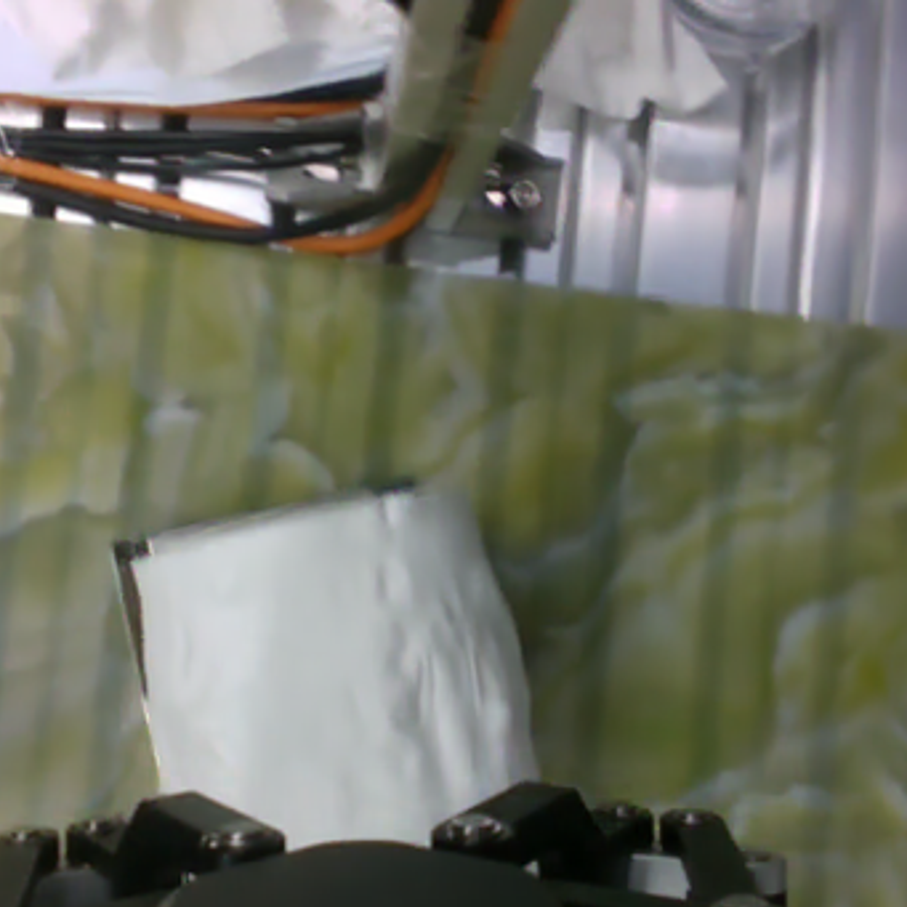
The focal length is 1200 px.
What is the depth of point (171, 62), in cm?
39.4
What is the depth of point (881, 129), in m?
0.424
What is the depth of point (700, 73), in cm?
41.2
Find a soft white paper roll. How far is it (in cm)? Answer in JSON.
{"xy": [317, 663], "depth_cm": 28.6}
